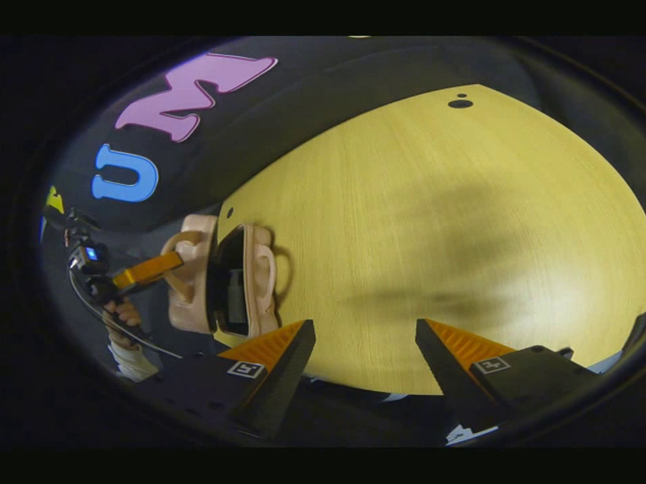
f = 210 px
[request] How much farther off is pixel (415, 215) than pixel (502, 352)?
1) 12.8 centimetres
2) 21.1 centimetres
[reply] 2) 21.1 centimetres
[request] How much farther off is pixel (272, 232) than pixel (433, 380)?
1) 31.7 centimetres
2) 46.2 centimetres
[reply] 1) 31.7 centimetres
[request] How much farther off is pixel (237, 174) than pixel (319, 304)?
1) 159.1 centimetres
2) 73.7 centimetres
3) 34.1 centimetres
4) 343.3 centimetres
[reply] 3) 34.1 centimetres
[request] How far does the camera sit from pixel (222, 313)?
1) 47.0 centimetres
2) 29.2 centimetres
3) 18.1 centimetres
[reply] 1) 47.0 centimetres
